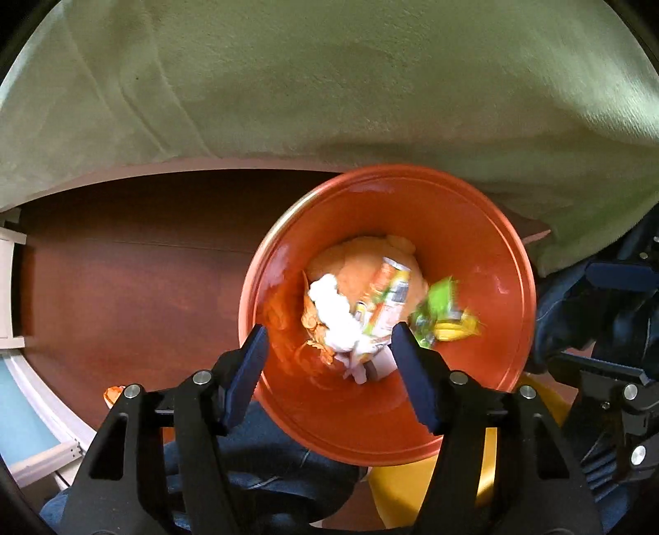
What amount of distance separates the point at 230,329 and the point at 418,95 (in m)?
0.46

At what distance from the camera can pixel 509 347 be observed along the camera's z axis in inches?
7.35

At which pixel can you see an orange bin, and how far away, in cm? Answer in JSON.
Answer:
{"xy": [507, 264], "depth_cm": 18.9}

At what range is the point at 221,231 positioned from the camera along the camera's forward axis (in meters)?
0.45

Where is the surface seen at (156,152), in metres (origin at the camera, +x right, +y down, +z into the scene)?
(-0.157, -0.104, 0.171)

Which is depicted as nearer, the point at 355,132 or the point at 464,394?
the point at 464,394

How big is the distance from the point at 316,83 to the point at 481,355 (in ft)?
0.92

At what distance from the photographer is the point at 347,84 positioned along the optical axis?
0.343 feet

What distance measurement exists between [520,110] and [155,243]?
60.2 cm

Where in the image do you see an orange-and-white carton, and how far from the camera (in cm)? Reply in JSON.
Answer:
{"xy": [389, 296], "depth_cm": 25.6}

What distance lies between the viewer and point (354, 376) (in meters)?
0.30

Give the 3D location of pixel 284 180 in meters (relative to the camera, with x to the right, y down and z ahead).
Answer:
(-0.088, -0.165, 0.454)

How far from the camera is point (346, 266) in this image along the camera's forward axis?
0.986ft

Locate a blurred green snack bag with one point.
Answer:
(443,317)

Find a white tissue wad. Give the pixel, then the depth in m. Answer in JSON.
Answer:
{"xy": [336, 309], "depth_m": 0.276}

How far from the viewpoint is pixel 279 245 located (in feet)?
0.57

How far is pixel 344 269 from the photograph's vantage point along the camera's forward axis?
300mm

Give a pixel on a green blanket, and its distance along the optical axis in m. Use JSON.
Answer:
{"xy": [330, 82], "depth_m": 0.105}

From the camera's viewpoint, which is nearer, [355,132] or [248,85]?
[248,85]

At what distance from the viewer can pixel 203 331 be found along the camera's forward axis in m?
0.44

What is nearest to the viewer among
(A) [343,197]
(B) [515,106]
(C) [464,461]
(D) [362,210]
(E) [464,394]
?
(C) [464,461]

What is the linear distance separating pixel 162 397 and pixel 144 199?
22.81 inches
